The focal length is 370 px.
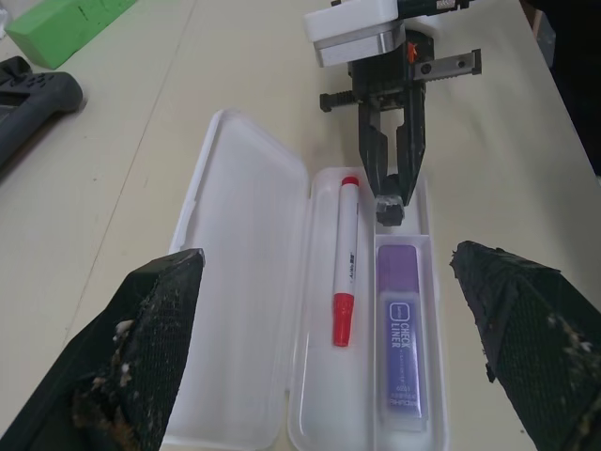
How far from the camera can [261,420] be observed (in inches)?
8.25

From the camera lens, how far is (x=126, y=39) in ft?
1.586

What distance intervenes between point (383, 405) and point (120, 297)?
183 mm

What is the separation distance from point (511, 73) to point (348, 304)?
0.262m

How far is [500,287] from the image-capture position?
0.080 m

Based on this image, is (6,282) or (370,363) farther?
(6,282)

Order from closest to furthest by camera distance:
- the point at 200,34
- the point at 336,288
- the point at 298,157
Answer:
1. the point at 336,288
2. the point at 298,157
3. the point at 200,34

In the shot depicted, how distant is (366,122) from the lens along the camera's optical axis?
0.242 m

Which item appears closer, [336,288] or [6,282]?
[336,288]

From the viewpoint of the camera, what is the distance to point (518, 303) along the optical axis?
74 mm

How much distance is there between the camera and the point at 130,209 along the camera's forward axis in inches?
12.69

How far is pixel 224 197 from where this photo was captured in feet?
0.733

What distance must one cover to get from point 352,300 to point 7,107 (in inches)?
16.52

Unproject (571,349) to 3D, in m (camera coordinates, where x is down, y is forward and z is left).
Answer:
(0.021, 0.061, -0.046)

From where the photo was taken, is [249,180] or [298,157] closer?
[249,180]

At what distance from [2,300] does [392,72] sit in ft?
1.125

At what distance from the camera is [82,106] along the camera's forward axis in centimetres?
42.1

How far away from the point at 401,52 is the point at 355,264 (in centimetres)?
13.4

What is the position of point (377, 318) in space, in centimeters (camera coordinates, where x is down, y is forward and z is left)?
(5.7, 23.0, -4.8)

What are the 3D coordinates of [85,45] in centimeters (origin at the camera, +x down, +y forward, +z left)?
(-24.8, 49.6, 29.1)

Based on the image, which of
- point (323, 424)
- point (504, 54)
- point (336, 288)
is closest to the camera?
point (323, 424)

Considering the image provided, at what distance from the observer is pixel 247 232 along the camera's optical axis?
0.233 metres

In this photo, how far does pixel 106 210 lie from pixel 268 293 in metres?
0.186
